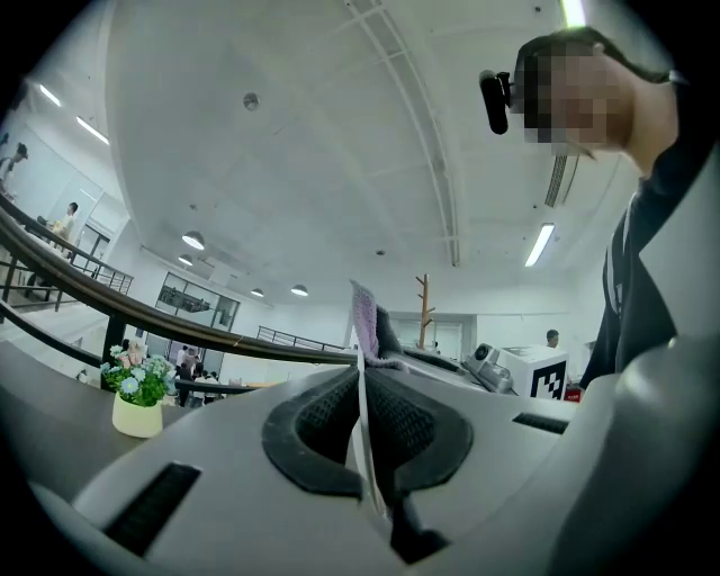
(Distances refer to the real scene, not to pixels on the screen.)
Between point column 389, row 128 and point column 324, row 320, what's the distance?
That's roughly 5.23 m.
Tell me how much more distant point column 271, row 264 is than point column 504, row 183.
Point column 271, row 264 sits 3.90 m further back.
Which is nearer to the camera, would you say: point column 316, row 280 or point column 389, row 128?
Should be point column 389, row 128.
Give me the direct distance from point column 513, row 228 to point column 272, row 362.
About 8.27 m, straight-line.
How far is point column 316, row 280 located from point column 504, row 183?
Looks like 5.81 m.
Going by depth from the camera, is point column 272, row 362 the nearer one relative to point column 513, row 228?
no
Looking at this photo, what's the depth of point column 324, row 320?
Estimated at 5.55 m.
